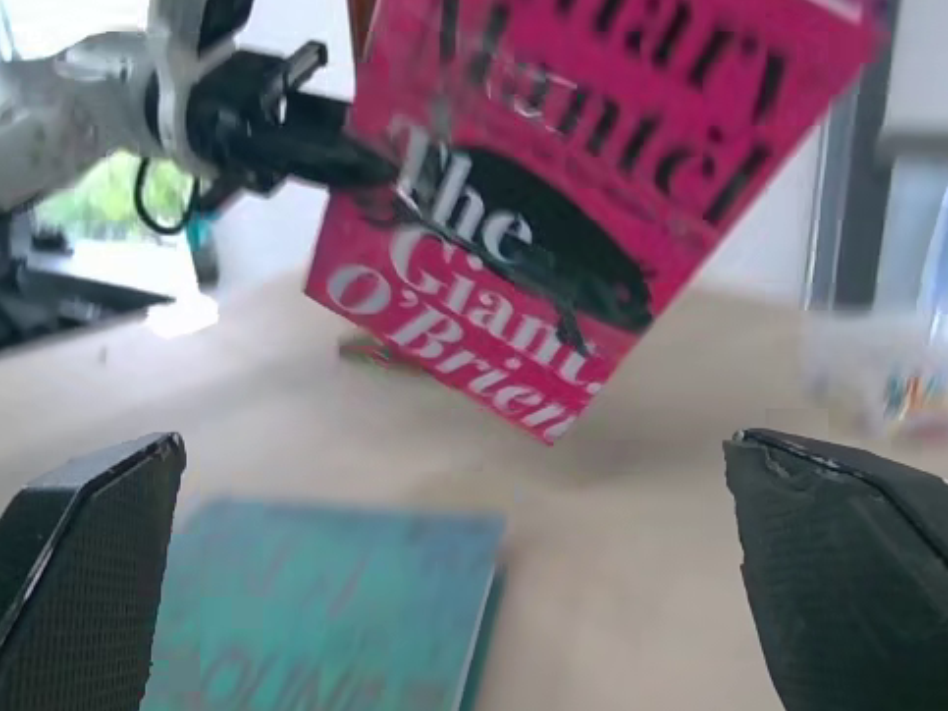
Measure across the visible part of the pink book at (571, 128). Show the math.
Actual size ~ 16.4 cm
Opposite edges: (380, 4), (727, 230)
Apparent size = sqrt((727 - 380)**2 + (230 - 4)**2) = 414 px
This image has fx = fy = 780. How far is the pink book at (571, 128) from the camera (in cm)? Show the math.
Depth = focal length * actual size / apparent size = 780 * 16.4 / 414 = 30.9 cm
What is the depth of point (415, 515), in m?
0.371
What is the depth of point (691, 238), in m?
0.313
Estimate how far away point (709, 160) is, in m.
0.292
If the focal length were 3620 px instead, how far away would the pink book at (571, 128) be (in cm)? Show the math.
Depth = focal length * actual size / apparent size = 3620 * 16.4 / 414 = 143.4 cm
